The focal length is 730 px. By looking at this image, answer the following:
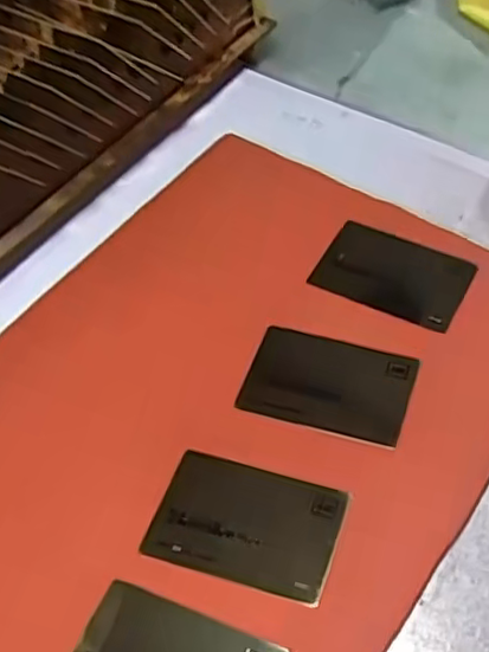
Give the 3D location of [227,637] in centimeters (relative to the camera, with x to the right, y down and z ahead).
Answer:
(-0.5, 13.1, 30.9)

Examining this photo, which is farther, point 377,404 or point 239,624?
point 377,404

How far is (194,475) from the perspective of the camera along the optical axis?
357 millimetres

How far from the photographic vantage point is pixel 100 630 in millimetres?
321

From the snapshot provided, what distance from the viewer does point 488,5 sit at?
54.2 cm

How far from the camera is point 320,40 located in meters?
0.555

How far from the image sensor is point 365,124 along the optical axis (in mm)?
495

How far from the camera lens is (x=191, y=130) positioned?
51.8cm

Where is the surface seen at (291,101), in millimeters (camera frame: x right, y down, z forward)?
(37, -160, 523)

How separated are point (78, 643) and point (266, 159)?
29.9 centimetres

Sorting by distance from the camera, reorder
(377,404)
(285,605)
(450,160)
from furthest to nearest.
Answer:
1. (450,160)
2. (377,404)
3. (285,605)

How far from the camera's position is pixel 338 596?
0.309 metres

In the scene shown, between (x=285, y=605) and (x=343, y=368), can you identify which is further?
(x=343, y=368)

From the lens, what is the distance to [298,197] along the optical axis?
18.01 inches

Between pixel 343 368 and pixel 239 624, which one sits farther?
pixel 343 368

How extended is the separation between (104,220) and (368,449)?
0.233m

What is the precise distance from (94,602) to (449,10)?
1.632 feet

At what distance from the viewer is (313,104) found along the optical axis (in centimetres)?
51.6

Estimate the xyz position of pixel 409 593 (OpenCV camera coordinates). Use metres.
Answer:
(0.073, 0.118, 0.308)

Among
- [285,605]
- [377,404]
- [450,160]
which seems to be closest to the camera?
[285,605]

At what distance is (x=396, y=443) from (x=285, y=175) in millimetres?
201

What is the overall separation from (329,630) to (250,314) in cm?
18.5

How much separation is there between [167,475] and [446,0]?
44.7cm
